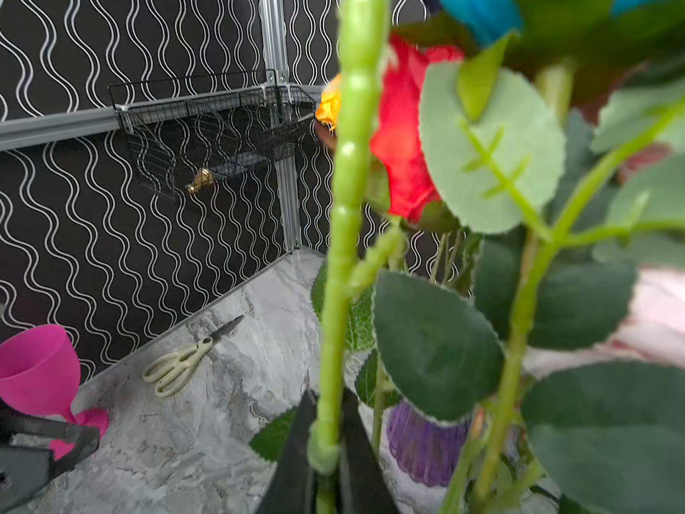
Where is the tall flower near (345, 176) vertically relative to where my hand is pointing, in the wrist camera image? Give it in mm.
71 up
How far do I need to slide sideways to line up with the tall flower near (345, 176)? Give it in mm.
4 right
How far from the camera would you say the tall flower near (345, 176) is? Give it in mm. Just the number.
54
